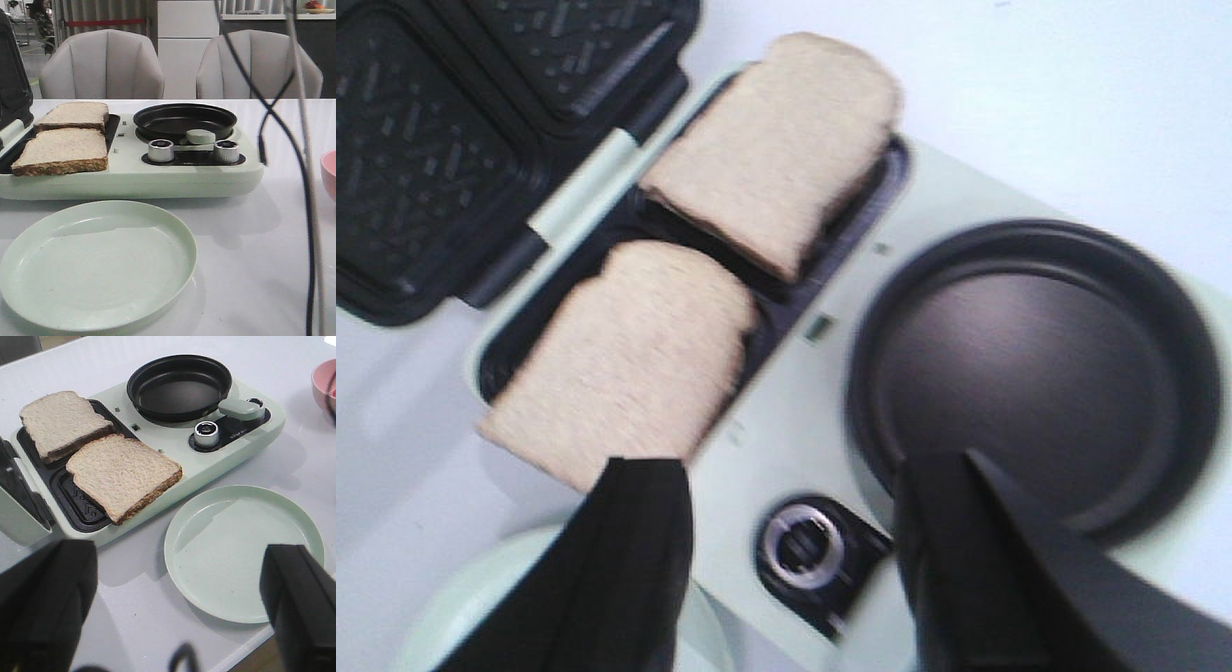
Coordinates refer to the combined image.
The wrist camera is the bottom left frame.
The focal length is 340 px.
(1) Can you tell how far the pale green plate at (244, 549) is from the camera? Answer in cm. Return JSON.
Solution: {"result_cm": 42}
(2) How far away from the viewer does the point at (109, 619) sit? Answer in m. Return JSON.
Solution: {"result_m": 0.39}
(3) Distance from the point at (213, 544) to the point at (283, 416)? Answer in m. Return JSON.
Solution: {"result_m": 0.21}
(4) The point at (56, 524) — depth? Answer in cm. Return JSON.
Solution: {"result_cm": 41}
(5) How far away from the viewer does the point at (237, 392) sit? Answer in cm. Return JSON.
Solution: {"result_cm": 53}
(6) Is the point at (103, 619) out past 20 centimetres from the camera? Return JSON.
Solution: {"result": true}
